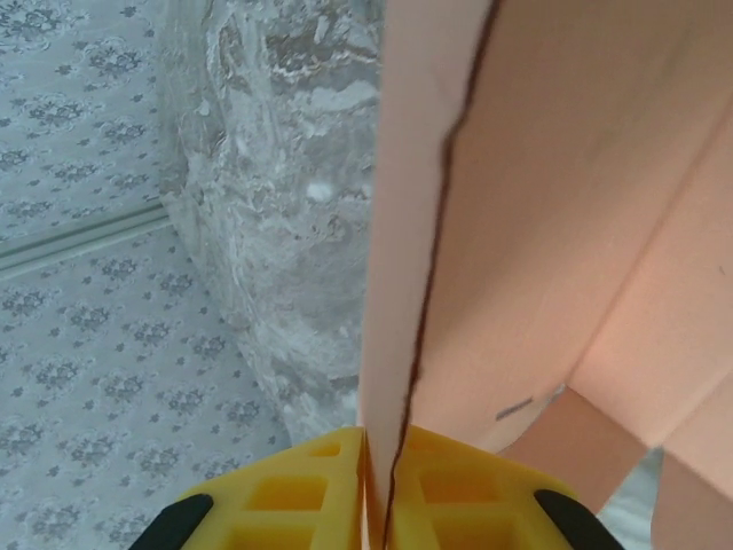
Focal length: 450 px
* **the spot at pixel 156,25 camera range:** 16 inches.
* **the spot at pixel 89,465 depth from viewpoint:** 23 inches.
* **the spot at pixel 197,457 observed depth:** 25 inches.
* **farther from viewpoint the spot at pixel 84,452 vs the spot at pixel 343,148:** The spot at pixel 84,452.
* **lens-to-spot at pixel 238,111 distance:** 13 inches.
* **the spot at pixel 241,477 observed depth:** 3 inches.
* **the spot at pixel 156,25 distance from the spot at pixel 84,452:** 21 inches.
